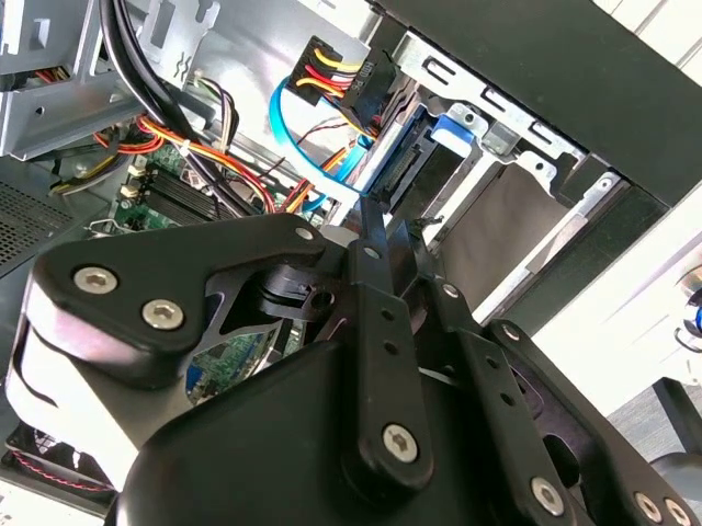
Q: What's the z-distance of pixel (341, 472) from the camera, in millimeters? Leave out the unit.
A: 63
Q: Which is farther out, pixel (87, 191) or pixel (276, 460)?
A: pixel (87, 191)
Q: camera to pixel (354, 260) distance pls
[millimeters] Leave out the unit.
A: 112
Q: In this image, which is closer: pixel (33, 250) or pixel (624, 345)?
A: pixel (33, 250)
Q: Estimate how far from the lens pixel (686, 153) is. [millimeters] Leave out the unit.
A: 157
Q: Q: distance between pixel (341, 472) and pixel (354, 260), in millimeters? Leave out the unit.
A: 58
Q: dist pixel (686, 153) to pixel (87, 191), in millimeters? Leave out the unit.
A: 415
